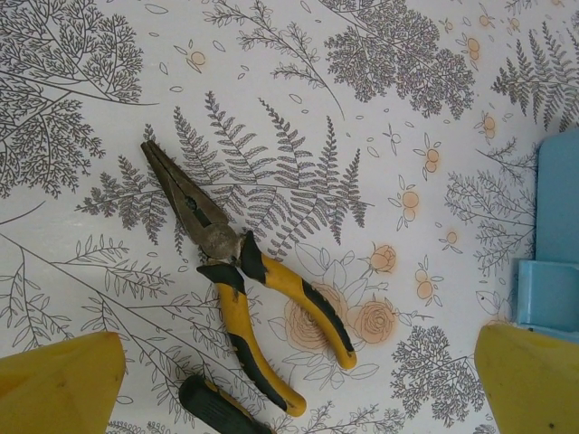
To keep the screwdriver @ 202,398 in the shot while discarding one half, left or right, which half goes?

Right.

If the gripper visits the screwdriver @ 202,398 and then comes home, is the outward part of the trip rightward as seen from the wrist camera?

No.

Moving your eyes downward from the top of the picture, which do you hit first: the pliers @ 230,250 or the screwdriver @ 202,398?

The pliers.

